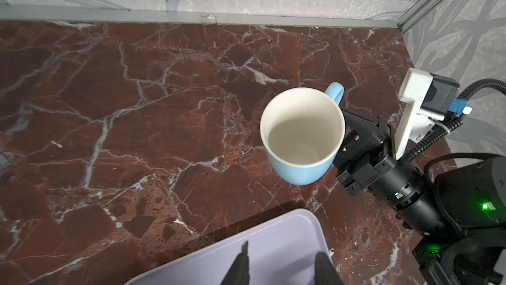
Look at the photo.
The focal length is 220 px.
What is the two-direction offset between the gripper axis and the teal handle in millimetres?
Right by 58mm, up by 22mm
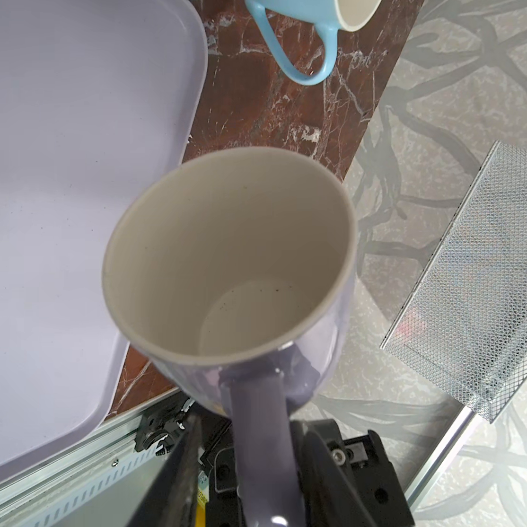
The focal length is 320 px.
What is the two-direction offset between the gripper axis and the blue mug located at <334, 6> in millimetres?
Right by 50mm, up by 131mm
